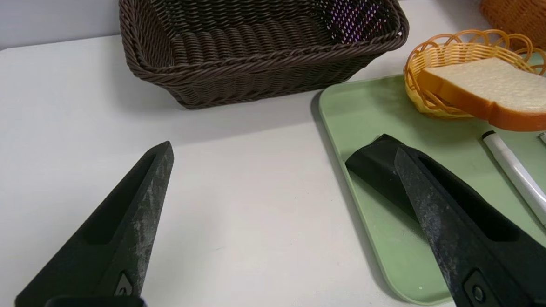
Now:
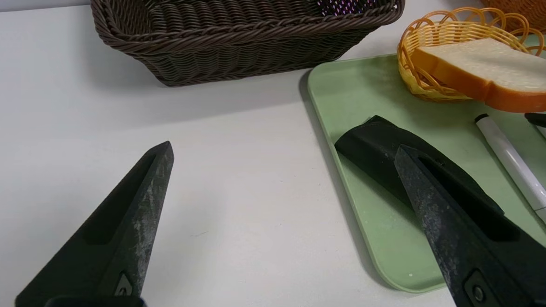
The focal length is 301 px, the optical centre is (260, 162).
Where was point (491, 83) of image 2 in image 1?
[494, 103]
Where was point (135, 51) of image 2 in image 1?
[161, 82]
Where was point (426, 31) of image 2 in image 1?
[431, 53]
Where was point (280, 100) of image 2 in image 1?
[293, 121]
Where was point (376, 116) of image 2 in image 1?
[384, 135]
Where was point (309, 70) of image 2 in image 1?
[320, 91]
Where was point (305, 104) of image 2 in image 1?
[316, 124]
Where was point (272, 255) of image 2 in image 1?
[287, 267]
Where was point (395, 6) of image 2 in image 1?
[400, 33]
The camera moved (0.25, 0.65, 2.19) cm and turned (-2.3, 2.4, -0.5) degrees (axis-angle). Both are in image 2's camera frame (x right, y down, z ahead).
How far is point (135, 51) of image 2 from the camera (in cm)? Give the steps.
Same point in image 1: (161, 82)
Lens distortion: small
With the camera's turn undone = (161, 82) rotated by (2.3, -2.4, 0.5) degrees = (146, 67)
Parallax in y = 67 - 51 = 16 px
Pixels from centre = 67 - 162 = -95 px
Depth = (focal length * move down - pixels from centre * move ahead) / parallax = (301 * 0.65 - (-95) * 2.19) / 16 = (195.65 - (-208.05)) / 16 = 403.7 / 16 = 25.2 cm
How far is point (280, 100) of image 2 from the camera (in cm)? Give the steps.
Same point in image 1: (293, 121)
Lens distortion: small
With the camera's turn undone = (293, 121) rotated by (2.3, -2.4, 0.5) degrees = (281, 109)
Parallax in y = 109 - 100 = 9 px, too small to triangulate
Depth ≈ 35.4 cm
